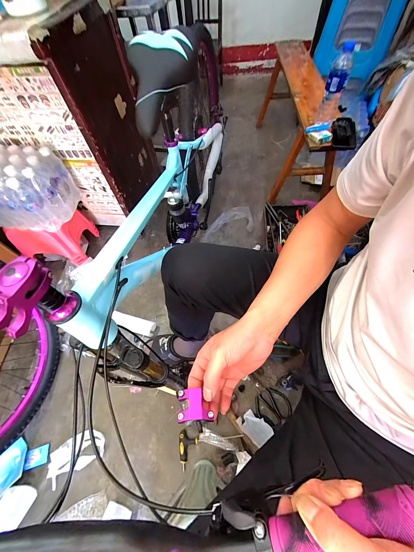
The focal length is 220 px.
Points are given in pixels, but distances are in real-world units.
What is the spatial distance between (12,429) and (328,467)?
88.7 cm

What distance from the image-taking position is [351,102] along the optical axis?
4.165 ft

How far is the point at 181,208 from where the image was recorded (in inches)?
28.29

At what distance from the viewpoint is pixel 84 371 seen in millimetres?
810

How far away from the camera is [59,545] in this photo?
0.910ft

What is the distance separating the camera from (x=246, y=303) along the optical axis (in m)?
0.45

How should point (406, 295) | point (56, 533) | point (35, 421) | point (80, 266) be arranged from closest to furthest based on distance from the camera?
point (406, 295)
point (56, 533)
point (35, 421)
point (80, 266)

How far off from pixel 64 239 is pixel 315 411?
105.2 centimetres

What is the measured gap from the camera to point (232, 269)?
0.43 metres

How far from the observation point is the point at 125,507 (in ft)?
2.11

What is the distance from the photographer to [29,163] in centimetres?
76.0

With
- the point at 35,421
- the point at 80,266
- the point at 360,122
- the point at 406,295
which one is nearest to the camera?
the point at 406,295

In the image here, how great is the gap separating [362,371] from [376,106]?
156.3 cm

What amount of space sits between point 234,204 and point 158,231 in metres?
0.46

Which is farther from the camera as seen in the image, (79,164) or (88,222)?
(88,222)

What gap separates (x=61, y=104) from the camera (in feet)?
2.27

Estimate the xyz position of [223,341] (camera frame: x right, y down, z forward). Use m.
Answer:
(0.023, 0.091, 0.314)

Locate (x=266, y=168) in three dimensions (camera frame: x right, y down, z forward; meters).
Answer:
(0.377, -0.673, 1.410)

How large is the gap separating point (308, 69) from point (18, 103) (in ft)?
4.30

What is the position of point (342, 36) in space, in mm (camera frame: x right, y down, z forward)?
(716, -1268, 1186)

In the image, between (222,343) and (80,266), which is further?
(80,266)

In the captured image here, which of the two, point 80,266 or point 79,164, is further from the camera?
point 80,266

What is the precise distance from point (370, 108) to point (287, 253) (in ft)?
4.82
